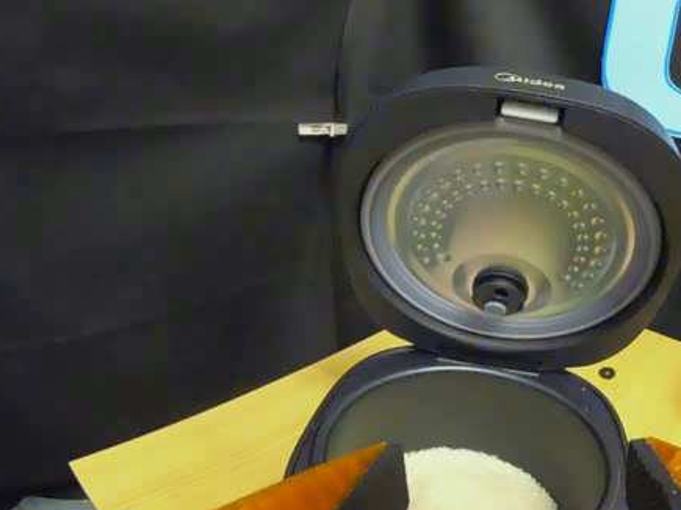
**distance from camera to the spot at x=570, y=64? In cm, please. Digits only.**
68.9

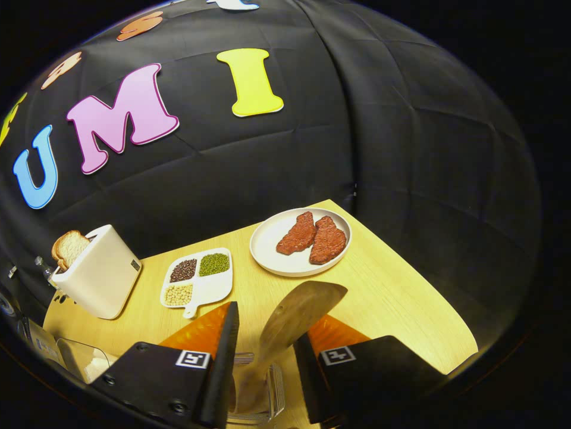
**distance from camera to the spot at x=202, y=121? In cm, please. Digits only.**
43.1

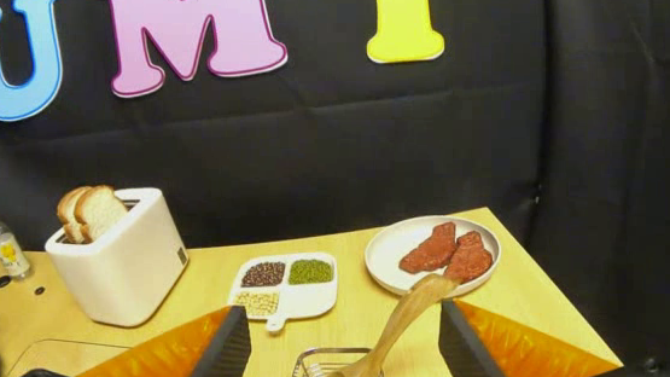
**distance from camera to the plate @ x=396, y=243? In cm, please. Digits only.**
61.4

